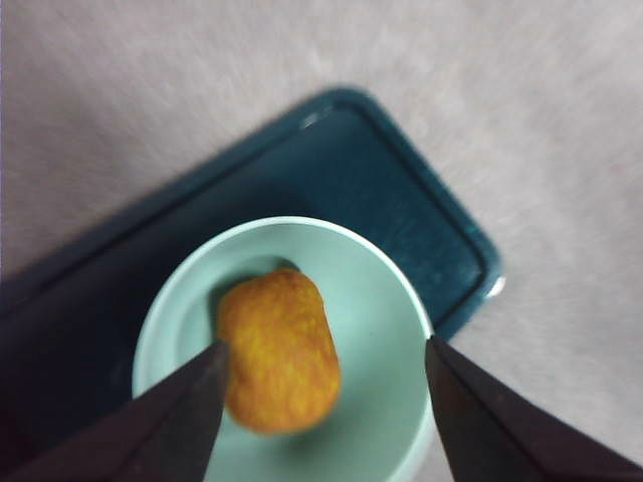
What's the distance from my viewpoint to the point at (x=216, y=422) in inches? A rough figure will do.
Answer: approximately 4 in
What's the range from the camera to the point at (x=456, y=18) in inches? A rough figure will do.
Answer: approximately 14 in
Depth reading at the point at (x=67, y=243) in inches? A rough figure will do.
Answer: approximately 9 in
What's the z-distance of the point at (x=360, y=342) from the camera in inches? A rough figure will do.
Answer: approximately 9 in
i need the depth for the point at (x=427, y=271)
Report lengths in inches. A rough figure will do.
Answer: approximately 11 in
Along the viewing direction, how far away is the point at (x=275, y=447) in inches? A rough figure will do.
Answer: approximately 9 in
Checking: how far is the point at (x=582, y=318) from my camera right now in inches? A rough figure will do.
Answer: approximately 12 in
